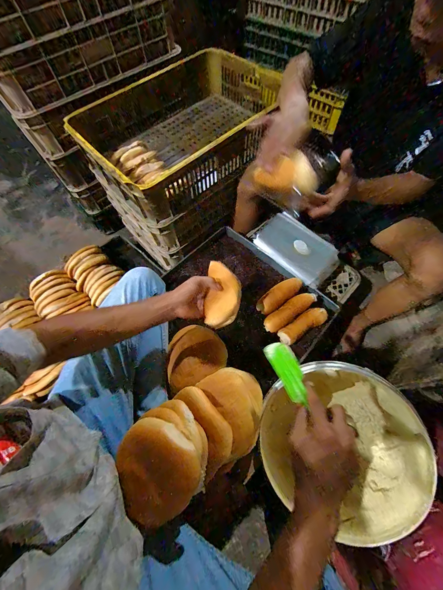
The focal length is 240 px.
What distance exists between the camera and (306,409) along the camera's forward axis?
0.369 meters

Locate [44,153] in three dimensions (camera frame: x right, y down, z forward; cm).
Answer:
(-59.6, -47.6, 81.7)

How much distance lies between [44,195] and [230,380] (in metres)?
1.529

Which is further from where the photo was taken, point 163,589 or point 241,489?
point 241,489

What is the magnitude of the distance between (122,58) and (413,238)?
1029 mm

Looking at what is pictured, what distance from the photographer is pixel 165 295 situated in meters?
0.498

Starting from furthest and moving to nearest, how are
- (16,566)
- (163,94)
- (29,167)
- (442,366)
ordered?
1. (29,167)
2. (163,94)
3. (442,366)
4. (16,566)

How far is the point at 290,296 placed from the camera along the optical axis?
0.672m

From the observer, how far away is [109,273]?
0.948 m

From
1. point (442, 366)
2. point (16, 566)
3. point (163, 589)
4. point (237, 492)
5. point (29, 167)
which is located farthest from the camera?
point (29, 167)

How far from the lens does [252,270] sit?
778 millimetres

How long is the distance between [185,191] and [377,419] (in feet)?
2.362

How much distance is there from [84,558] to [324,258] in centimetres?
72.1

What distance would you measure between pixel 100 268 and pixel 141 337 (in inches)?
20.80

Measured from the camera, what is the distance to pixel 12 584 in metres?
0.200

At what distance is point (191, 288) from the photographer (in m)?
0.507

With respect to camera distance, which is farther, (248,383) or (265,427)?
(265,427)

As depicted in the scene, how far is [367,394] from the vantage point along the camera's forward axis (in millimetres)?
517

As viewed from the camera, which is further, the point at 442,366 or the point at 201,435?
the point at 442,366

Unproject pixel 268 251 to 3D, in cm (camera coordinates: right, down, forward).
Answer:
(14.5, -13.6, 75.2)

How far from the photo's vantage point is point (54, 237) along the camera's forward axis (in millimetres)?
1246

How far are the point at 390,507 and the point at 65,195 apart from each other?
5.744ft

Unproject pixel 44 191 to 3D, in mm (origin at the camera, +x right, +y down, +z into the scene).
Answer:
(-989, -581, 1359)
